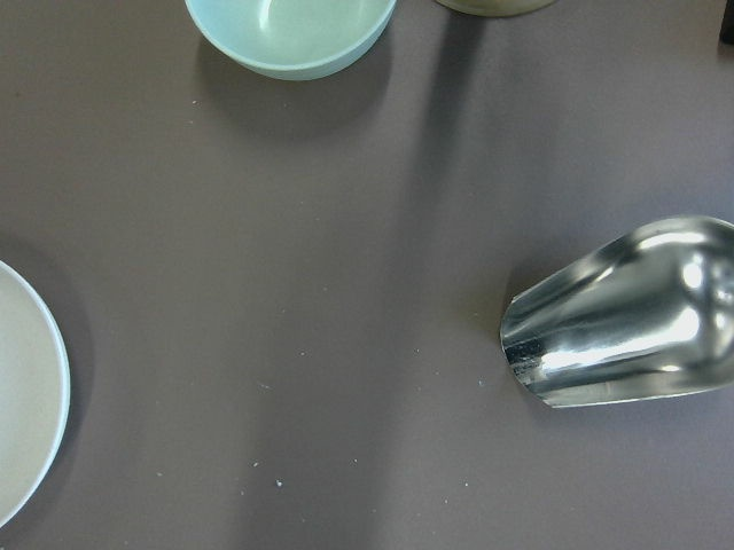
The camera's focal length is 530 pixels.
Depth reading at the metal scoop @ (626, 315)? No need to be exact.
From the look of it, the metal scoop @ (626, 315) is 0.32m from the camera.
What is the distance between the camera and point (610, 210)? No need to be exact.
From the viewpoint of this photo, point (610, 210) is 0.34m away.
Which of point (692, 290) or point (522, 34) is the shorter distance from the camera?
Measured from the camera, the closer of point (692, 290) and point (522, 34) is point (692, 290).
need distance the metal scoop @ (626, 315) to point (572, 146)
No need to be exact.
The 3D distance between the metal scoop @ (626, 315) and point (572, 146) comes to 0.12m.
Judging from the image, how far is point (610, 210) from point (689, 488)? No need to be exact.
Point (610, 210) and point (689, 488) sit about 0.18m from each other.
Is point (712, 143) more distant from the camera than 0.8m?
No.
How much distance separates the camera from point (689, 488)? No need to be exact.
The depth of point (689, 488) is 0.32m.
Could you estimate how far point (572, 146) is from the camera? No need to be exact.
The distance from the camera to point (572, 146) is 0.35m.
